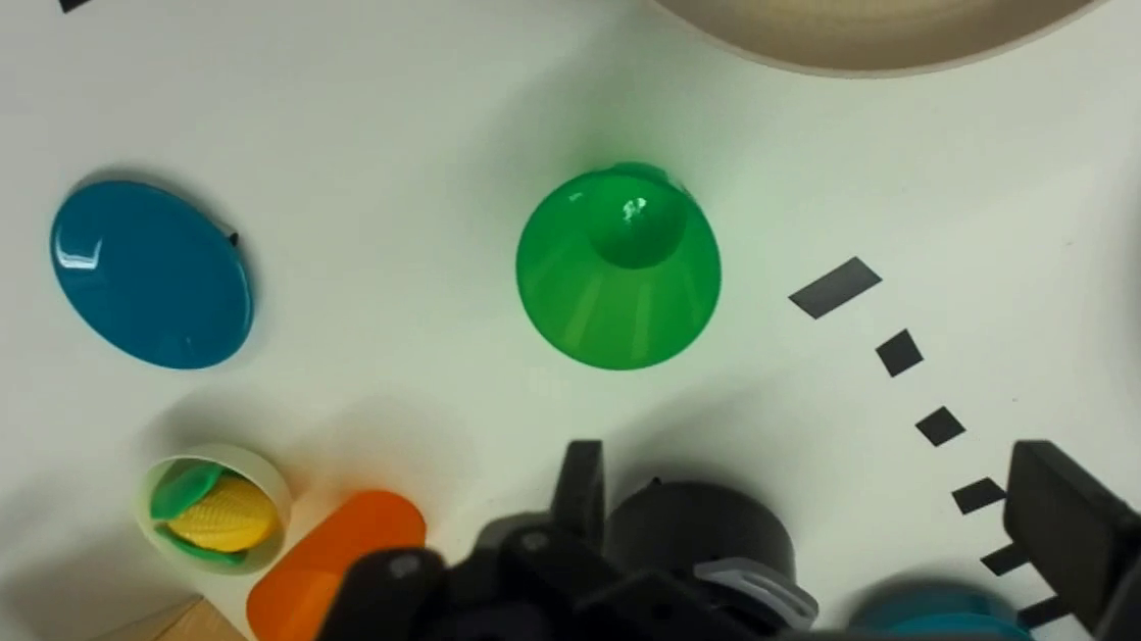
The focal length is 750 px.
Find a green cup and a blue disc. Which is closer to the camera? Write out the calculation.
Green cup: pixel (618, 306), depth: about 31.4 cm
Blue disc: pixel (154, 275), depth: about 36.4 cm
Comparison: 31.4 < 36.4
Answer: green cup
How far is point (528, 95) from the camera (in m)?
0.32
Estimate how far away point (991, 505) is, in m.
0.42
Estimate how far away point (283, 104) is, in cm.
32.9
